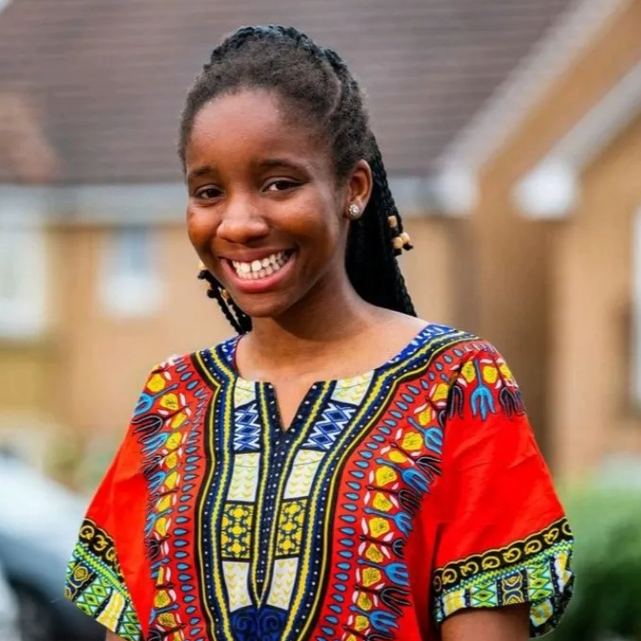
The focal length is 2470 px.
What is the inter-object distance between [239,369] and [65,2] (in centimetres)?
3083

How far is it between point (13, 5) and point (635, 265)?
11.4 meters

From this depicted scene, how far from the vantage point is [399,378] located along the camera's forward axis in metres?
3.47

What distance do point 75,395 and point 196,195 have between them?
2757 centimetres

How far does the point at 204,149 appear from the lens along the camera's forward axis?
3.47 meters

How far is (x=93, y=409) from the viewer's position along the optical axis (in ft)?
102

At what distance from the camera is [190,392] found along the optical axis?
3698mm

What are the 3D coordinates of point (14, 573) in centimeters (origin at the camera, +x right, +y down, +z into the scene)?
(-153, 127, 1234)

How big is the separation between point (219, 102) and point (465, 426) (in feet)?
1.91

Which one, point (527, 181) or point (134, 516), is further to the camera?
point (527, 181)

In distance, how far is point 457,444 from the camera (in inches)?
131

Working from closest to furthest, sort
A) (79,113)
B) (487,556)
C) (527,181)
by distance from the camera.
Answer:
(487,556) → (527,181) → (79,113)

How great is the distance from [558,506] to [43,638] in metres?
8.95

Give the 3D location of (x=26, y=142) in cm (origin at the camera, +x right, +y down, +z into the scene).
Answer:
(-369, -223, 3094)

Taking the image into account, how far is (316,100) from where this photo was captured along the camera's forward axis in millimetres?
3482

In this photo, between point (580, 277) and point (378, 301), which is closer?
point (378, 301)

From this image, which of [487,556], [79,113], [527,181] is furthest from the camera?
[79,113]

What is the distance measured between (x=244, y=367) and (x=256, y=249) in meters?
0.29

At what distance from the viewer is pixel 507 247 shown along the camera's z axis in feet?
96.9

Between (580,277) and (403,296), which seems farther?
(580,277)

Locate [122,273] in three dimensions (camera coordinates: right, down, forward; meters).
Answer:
(-2.46, -0.59, 30.69)

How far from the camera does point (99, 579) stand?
12.1 feet

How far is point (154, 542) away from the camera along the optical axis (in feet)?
11.5
